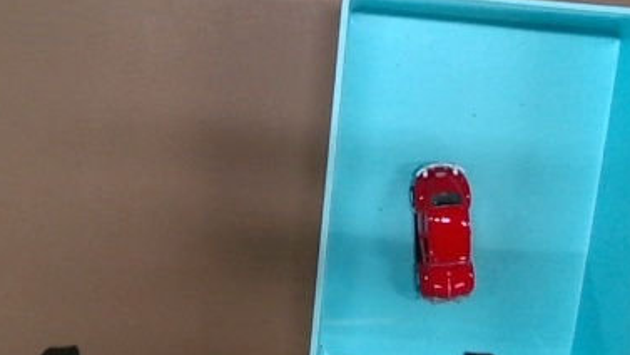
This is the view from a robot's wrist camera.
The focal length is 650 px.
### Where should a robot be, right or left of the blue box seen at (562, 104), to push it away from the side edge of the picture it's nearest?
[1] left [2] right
[2] right

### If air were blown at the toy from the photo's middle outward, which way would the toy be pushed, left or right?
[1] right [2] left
[1] right

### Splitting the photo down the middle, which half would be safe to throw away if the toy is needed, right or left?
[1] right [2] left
[2] left

